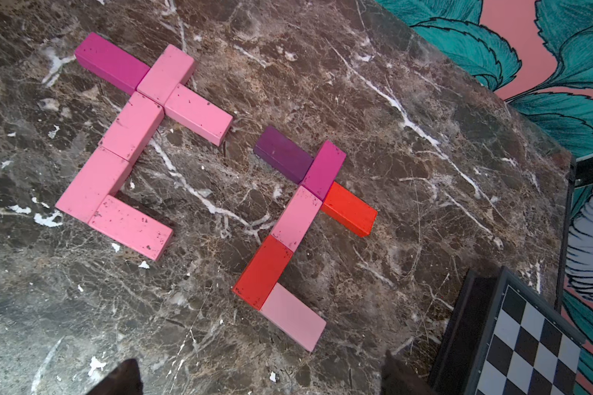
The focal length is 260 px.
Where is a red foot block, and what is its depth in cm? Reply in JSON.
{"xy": [256, 283], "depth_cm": 23.4}
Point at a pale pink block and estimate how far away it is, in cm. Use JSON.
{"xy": [293, 317], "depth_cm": 23.5}
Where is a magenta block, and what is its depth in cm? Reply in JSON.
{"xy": [102, 57], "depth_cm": 23.8}
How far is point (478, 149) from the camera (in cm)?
36.2
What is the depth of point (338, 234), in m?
0.280
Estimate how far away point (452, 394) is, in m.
0.247
